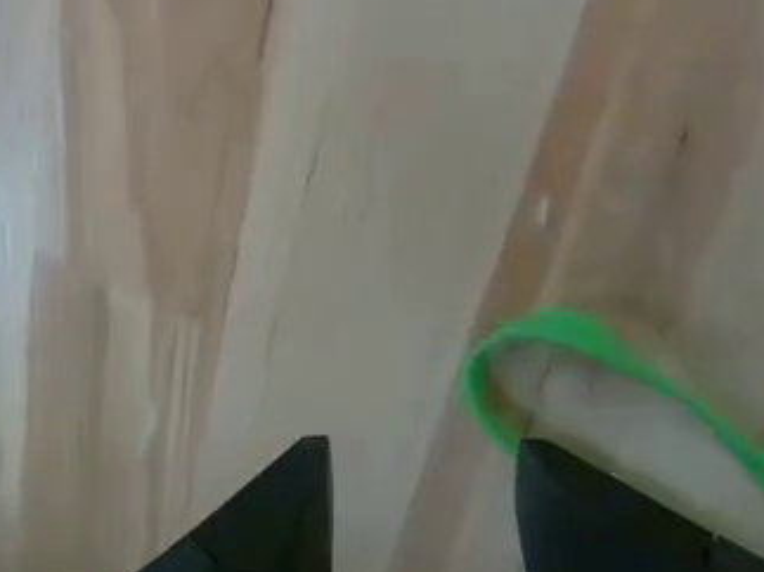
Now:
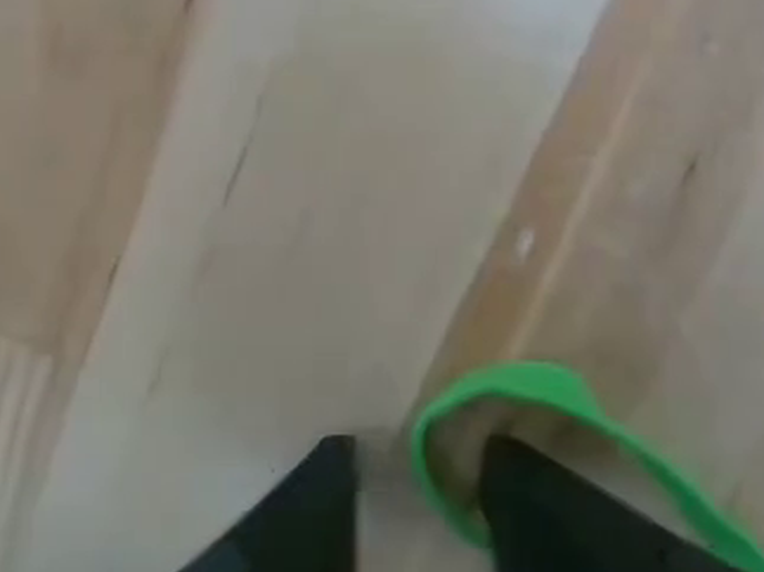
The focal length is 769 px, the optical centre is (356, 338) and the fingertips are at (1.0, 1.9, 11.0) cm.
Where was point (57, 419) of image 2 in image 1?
[212, 366]
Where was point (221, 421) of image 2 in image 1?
[319, 362]
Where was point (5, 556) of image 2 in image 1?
[188, 461]
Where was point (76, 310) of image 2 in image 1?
[213, 287]
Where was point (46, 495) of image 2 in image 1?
[211, 420]
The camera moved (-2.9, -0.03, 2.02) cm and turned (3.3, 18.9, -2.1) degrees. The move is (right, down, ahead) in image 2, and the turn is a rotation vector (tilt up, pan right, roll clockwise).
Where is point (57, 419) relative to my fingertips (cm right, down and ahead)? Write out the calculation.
In image 1: (212, 366)
Lens distortion: small
Without the rotation = (212, 366) rotated by (-3.3, -18.9, 2.1) degrees = (-82, 406)
Shift in x = -82 - 57 = -139 px
Pixels from centre = -82 - 356 = -438 px
Depth = (focal length * move right - pixels from centre * move ahead) / shift = (769 * (-2.9) - (-438) * 2.02) / (-139) = (-2230.1 - (-884.76)) / (-139) = -1345.34 / (-139) = 9.7 cm
Right of the camera = (x - centre x) * depth / focal length = (57 - 356) * 9.7 / 769 = -3.8 cm
Down from the camera = (y - centre y) * depth / focal length = (419 - 338) * 9.7 / 769 = 1.0 cm
Offset = (right, down, depth) - fingertips = (-3.8, 1.0, 9.7) - (1.0, 1.9, 11.0) = (-4.8, -0.9, -1.3) cm
Between the fingers? maybe
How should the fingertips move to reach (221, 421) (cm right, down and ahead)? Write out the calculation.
In image 1: (319, 362)
Lens distortion: small
Without the rotation = (319, 362) rotated by (-3.3, -18.9, 2.1) degrees = (48, 404)
Shift in x = 48 - 221 = -173 px
Pixels from centre = 48 - 356 = -308 px
Depth = (focal length * move right - pixels from centre * move ahead) / shift = (769 * (-2.9) - (-308) * 2.02) / (-173) = (-2230.1 - (-622.16)) / (-173) = -1607.94 / (-173) = 9.3 cm
Right of the camera = (x - centre x) * depth / focal length = (221 - 356) * 9.3 / 769 = -1.6 cm
Down from the camera = (y - centre y) * depth / focal length = (421 - 338) * 9.3 / 769 = 1.0 cm
Offset = (right, down, depth) - fingertips = (-1.6, 1.0, 9.3) - (1.0, 1.9, 11.0) = (-2.6, -0.9, -1.7) cm
Between the fingers? maybe
